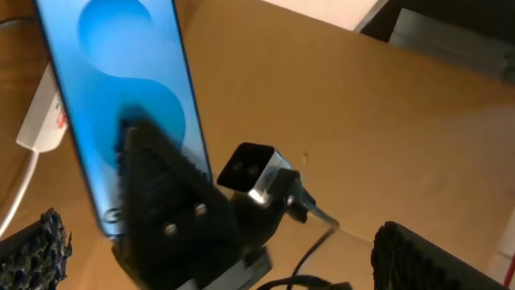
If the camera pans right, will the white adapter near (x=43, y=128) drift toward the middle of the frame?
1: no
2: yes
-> 1
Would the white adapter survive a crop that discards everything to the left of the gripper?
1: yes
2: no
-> 2
